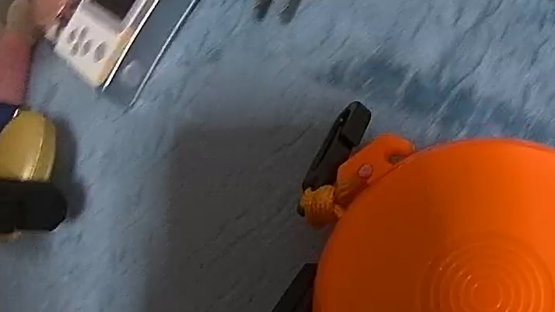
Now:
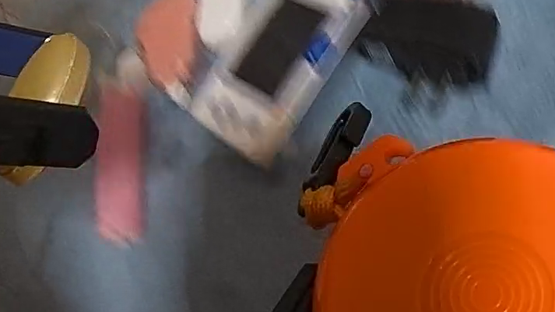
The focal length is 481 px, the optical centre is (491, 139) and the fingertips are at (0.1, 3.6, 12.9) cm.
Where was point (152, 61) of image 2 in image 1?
[40, 7]
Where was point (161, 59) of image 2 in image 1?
[47, 3]
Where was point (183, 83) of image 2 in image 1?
[58, 21]
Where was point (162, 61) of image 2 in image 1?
[48, 4]
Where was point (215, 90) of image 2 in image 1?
[77, 20]
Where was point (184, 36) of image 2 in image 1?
out of view
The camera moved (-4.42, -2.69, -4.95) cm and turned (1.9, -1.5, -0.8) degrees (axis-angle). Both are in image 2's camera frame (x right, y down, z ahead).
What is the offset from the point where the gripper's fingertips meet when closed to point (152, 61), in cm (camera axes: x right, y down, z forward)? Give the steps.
Match in image 1: (40, 7)
Lens distortion: too large to triangulate
Depth: about 21.7 cm
Right of the camera: about -18.9 cm
Down from the camera: about -4.4 cm
From the fingertips = (right, down, depth) - fingertips = (-18.9, -4.4, 21.7) - (0.1, 3.6, 12.9) = (-19.0, -8.0, 8.8) cm
Between the fingers? no
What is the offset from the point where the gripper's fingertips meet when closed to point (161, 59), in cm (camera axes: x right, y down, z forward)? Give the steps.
Match in image 1: (47, 3)
Lens distortion: too large to triangulate
Depth: about 21.7 cm
Right of the camera: about -18.2 cm
Down from the camera: about -4.4 cm
From the fingertips = (right, down, depth) - fingertips = (-18.2, -4.4, 21.7) - (0.1, 3.6, 12.9) = (-18.3, -8.0, 8.8) cm
Between the fingers? no
